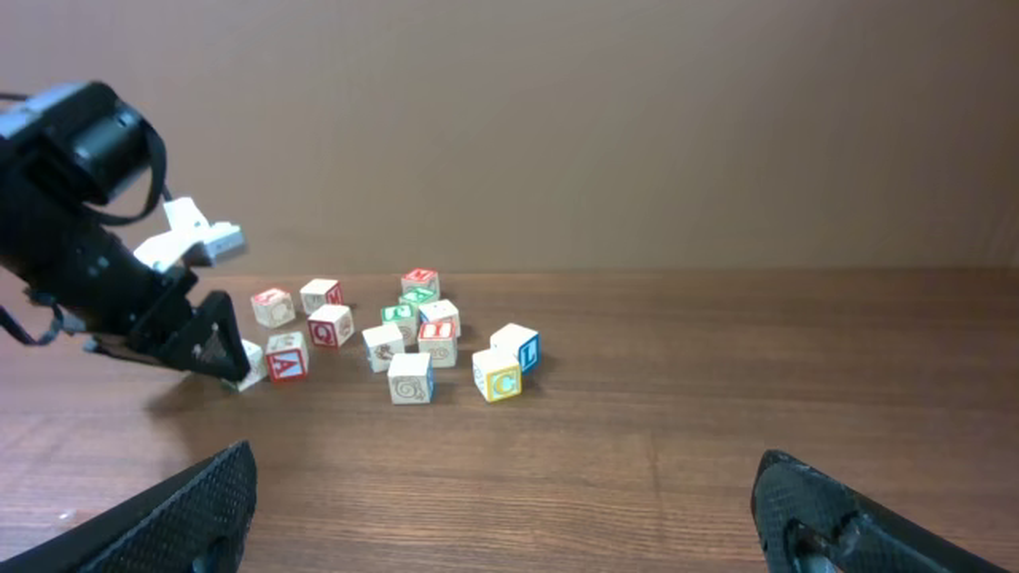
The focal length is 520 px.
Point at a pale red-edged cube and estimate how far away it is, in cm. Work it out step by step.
Position in the image: (330, 320)
Edges: (309, 326), (352, 326)
Size in pixels = 352 - 309 = 43 px
Real size: about 4.0 cm
Distance = focal length * real size / size in pixels = 520 * 4.0 / 43 = 48.4 cm
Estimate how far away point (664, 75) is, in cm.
53.3
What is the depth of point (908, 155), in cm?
54.7
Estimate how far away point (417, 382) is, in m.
0.40
